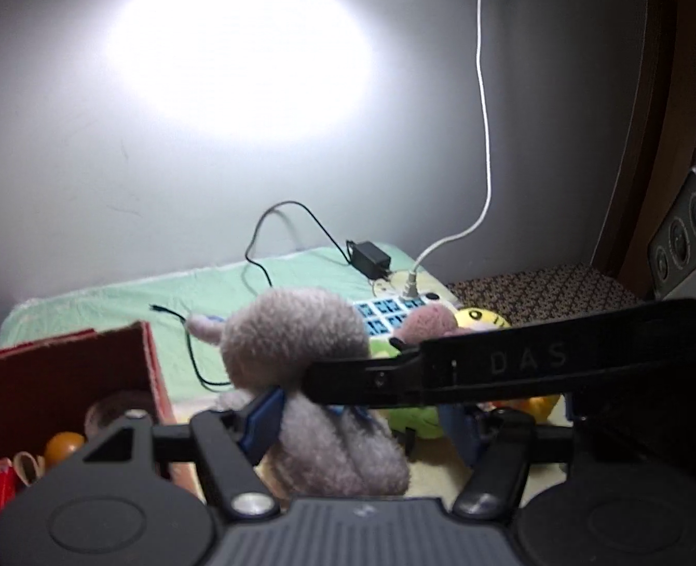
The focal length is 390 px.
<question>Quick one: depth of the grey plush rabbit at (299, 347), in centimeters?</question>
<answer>~15.3cm</answer>
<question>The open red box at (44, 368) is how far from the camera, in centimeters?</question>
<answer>~26.3cm</answer>
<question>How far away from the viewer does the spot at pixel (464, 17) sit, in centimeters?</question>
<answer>~61.4cm</answer>
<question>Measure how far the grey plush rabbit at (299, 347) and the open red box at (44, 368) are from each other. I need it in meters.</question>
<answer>~0.284m</answer>
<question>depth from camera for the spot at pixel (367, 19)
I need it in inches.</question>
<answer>~21.9in</answer>
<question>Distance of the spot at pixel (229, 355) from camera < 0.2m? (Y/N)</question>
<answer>Y</answer>
